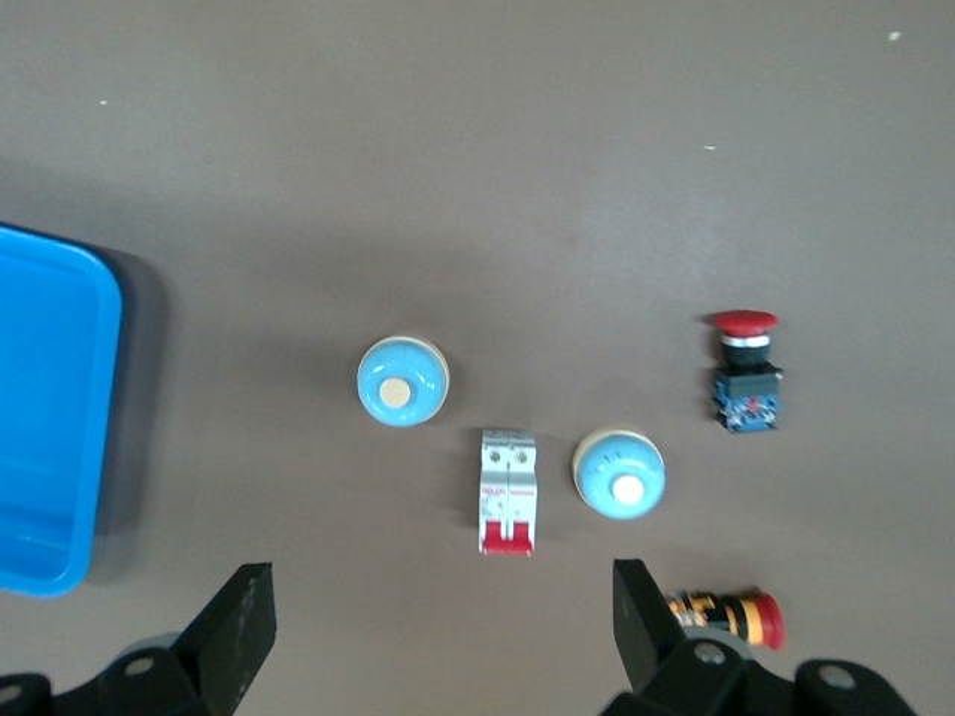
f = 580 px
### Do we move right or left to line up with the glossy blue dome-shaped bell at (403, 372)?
The glossy blue dome-shaped bell at (403, 372) is positioned to the gripper's left.

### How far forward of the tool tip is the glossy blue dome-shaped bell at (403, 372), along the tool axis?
The axial distance from the jaws to the glossy blue dome-shaped bell at (403, 372) is 22 centimeters.

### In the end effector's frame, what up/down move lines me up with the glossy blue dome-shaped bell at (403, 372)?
In the tool frame, the vertical correction needed to align with the glossy blue dome-shaped bell at (403, 372) is 3 centimeters up.

